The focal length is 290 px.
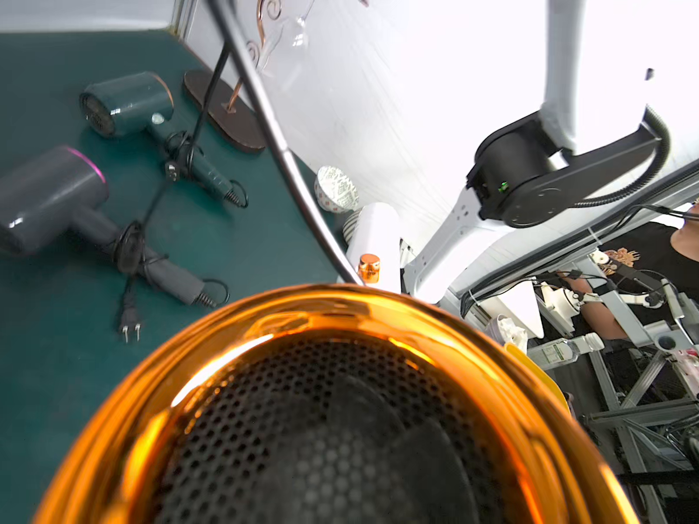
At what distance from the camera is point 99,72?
47.7cm

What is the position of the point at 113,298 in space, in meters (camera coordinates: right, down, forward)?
(-0.290, 0.042, 0.343)

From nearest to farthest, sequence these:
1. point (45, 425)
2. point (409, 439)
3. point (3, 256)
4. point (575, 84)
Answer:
point (409, 439) < point (575, 84) < point (45, 425) < point (3, 256)

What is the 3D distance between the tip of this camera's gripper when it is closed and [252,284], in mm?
409

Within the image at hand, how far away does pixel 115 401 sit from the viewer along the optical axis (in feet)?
0.197

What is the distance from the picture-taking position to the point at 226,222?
0.497 m

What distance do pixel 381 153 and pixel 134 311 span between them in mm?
600

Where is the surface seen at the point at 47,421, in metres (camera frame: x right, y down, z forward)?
(-0.289, 0.143, 0.265)

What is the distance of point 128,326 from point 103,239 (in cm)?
10.1

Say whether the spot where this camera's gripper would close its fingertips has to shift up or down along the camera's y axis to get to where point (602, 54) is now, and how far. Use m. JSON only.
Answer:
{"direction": "up", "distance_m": 0.187}

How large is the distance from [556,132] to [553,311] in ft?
3.931

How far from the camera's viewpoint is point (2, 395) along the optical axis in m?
0.253

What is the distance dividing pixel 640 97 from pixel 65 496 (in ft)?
1.248

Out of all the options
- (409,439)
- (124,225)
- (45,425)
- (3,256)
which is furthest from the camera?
(124,225)

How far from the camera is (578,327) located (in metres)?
1.318

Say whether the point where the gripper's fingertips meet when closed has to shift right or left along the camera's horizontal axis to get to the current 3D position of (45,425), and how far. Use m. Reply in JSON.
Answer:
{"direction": "left", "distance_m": 0.282}

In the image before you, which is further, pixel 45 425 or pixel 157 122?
pixel 157 122

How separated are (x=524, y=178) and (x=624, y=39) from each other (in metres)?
0.114

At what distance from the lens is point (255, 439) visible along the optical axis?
0.215 ft

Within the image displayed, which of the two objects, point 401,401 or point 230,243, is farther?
point 230,243

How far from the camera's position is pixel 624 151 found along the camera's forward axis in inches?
10.83

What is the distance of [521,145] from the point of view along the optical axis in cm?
31.0

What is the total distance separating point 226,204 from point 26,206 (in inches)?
10.61

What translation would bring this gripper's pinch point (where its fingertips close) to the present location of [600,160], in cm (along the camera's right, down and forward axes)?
(23.2, -13.4, 18.3)

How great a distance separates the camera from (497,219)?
0.355 metres

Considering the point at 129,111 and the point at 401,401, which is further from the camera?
the point at 129,111

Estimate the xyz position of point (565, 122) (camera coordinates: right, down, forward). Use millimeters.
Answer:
(185, -113, 264)
